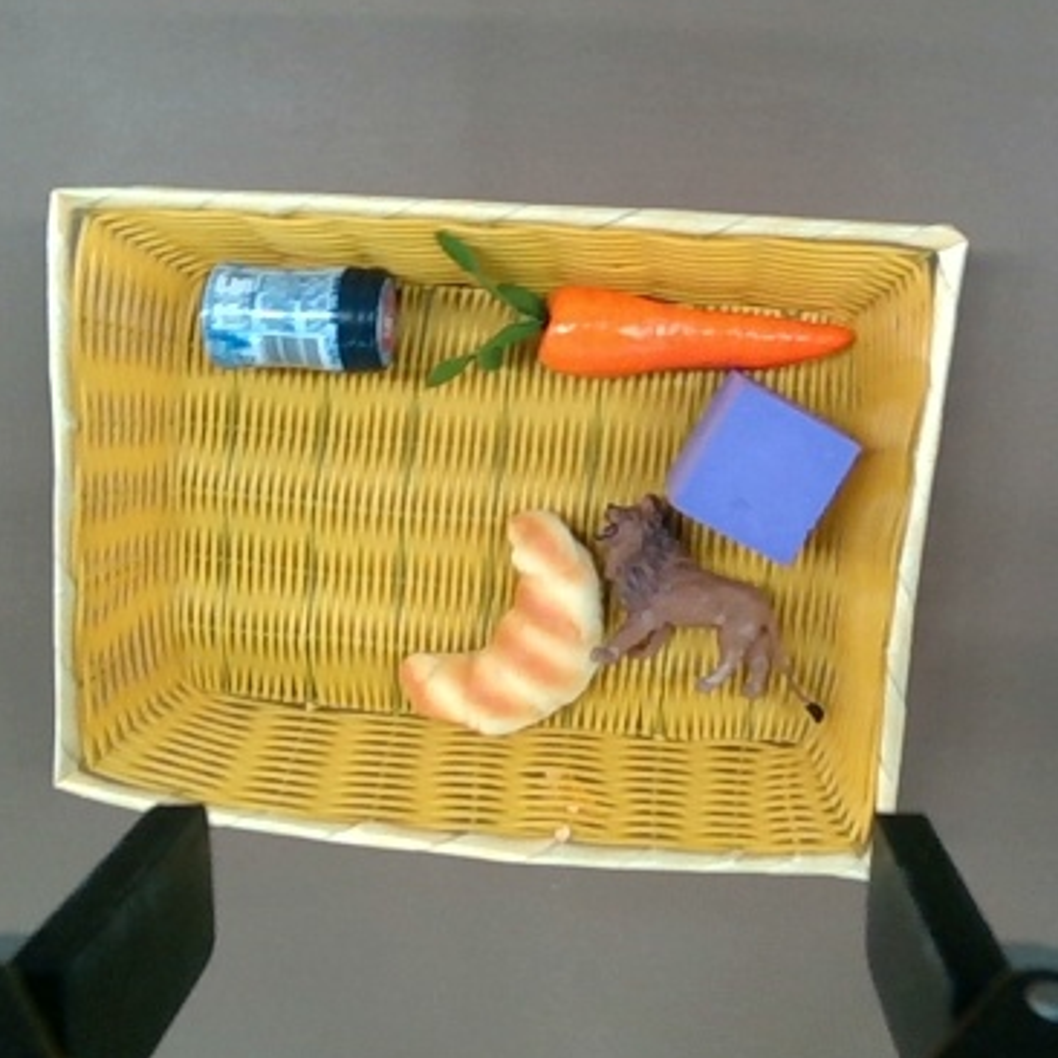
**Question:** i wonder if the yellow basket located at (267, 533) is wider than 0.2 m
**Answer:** Yes

